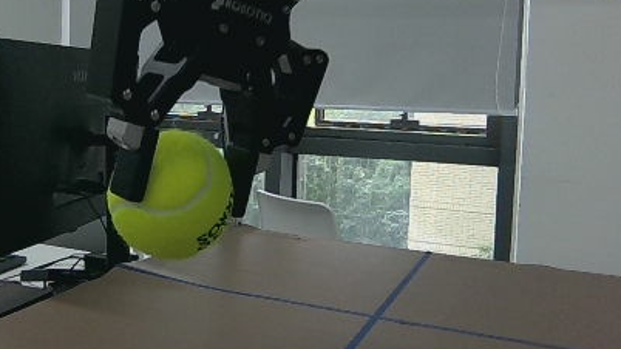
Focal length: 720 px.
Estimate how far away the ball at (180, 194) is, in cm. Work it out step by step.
Real span ≈ 6.1 cm
Opposite edges: (135, 247), (218, 152)
Span in the image = √((218 - 135)² + (247 - 152)²) = 126 px
Distance from the camera = focal length × real span / span in the image = 720 × 6.1 / 126 = 34.9 cm
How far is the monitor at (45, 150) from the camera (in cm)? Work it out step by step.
Real span ≈ 30.7 cm
Opposite edges: (39, 241), (54, 46)
Span in the image = √((54 - 39)² + (241 - 46)²) = 196 px
Distance from the camera = focal length × real span / span in the image = 720 × 30.7 / 196 = 112.8 cm
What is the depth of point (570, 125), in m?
2.18
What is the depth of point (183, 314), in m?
0.90
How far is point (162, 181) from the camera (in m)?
0.34
